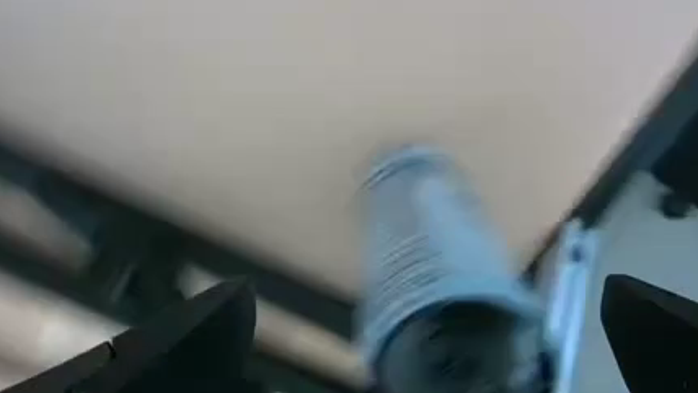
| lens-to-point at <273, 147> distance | 0.293 m |
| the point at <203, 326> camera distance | 0.082 m |
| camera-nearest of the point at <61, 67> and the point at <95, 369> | The point at <95, 369> |
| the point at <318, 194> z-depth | 0.306 m |
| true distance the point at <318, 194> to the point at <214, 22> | 0.106 m |
